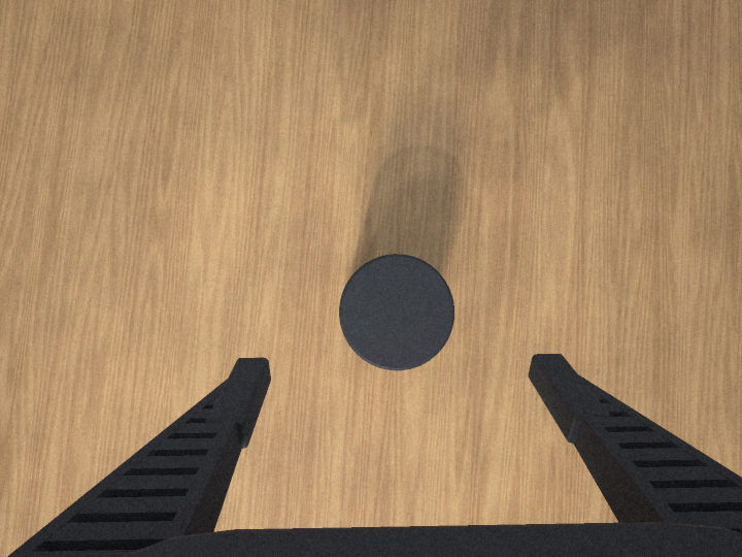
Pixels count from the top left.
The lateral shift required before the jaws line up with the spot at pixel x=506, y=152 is seventy-one millimetres right.
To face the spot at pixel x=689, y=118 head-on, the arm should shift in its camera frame up.
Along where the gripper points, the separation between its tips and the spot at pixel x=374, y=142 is one hundred twenty-nine millimetres.
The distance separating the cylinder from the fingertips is forty-four millimetres.
